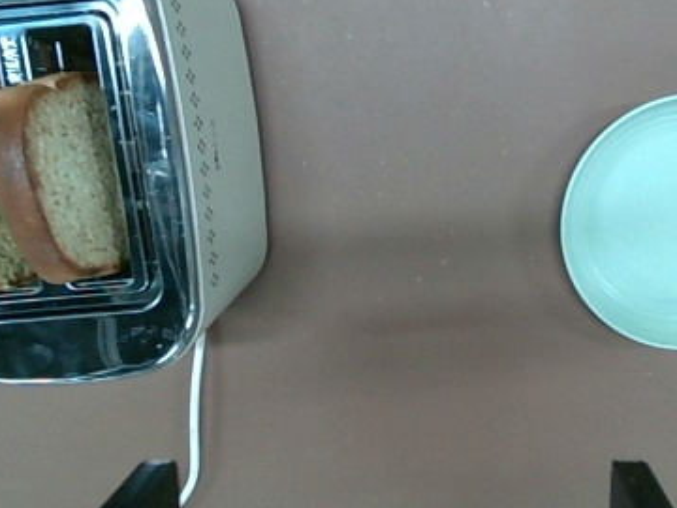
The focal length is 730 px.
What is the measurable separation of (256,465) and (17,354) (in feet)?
0.860

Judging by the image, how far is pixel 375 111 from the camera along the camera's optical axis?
55.5 centimetres

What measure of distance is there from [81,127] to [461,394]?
0.358 metres

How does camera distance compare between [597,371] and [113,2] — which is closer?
[113,2]

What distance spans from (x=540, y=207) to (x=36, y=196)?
13.95 inches

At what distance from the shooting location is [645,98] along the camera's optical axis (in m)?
0.522

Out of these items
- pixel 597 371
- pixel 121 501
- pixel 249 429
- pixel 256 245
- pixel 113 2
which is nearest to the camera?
pixel 121 501

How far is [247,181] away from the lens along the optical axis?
516 millimetres

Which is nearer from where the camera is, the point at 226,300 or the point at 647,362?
the point at 226,300

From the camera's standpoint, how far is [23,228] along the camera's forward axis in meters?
0.365

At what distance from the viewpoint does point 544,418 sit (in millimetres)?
597

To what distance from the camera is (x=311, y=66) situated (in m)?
0.553

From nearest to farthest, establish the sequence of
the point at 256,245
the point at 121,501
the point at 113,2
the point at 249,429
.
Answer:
the point at 121,501, the point at 113,2, the point at 256,245, the point at 249,429

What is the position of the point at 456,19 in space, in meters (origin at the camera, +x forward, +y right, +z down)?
(0.529, 0.088, -0.175)

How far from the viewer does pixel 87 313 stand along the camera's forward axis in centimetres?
42.2

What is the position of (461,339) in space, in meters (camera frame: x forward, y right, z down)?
(0.590, 0.100, 0.069)

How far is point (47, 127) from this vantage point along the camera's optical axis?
1.232ft

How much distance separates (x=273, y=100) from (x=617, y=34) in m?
0.266

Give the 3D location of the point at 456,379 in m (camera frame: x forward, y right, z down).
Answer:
(0.598, 0.097, 0.102)

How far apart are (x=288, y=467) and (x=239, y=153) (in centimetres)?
28.2

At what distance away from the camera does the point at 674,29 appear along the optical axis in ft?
1.663

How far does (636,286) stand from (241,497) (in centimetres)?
37.4
